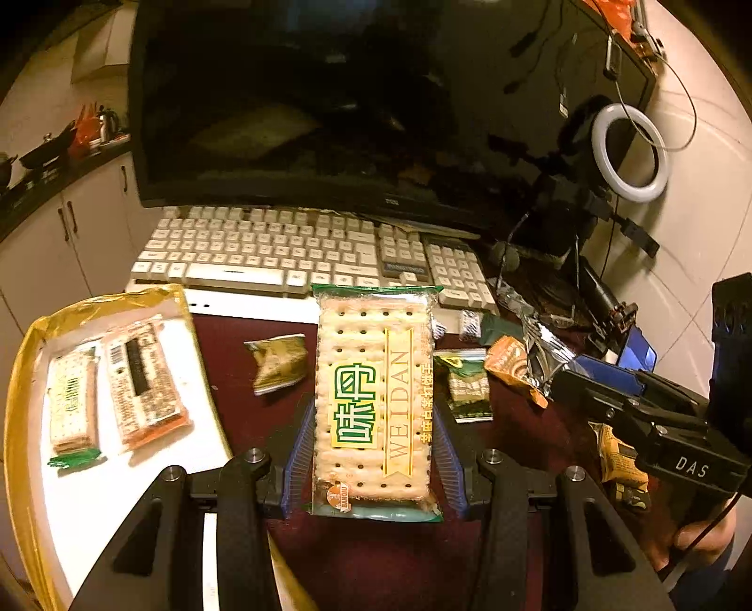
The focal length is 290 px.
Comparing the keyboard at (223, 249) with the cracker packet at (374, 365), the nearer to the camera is the cracker packet.
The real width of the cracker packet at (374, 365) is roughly 4.6 cm.
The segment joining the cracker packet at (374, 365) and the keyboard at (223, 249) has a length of 25.6 cm.
